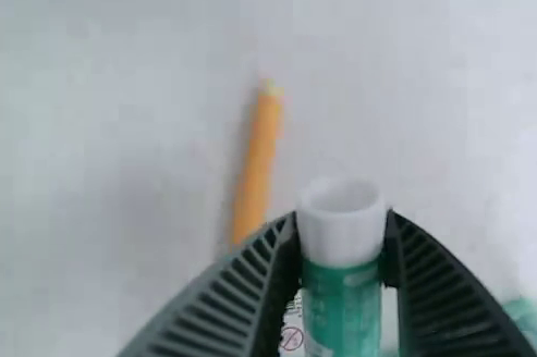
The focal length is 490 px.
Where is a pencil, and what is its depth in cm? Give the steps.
Location: (256, 162)
Opposite edges: (242, 161), (272, 167)
Span in the image = sqrt((272 - 242)**2 + (167 - 161)**2) = 31 px
Actual span ~ 1.2 cm
Depth = focal length * actual span / span in the image = 490 * 1.2 / 31 = 19.0 cm
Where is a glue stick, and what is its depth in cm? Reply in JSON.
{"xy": [341, 297], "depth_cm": 11.9}
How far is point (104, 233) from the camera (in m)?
0.190
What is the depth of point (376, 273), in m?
0.120
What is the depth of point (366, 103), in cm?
19.1
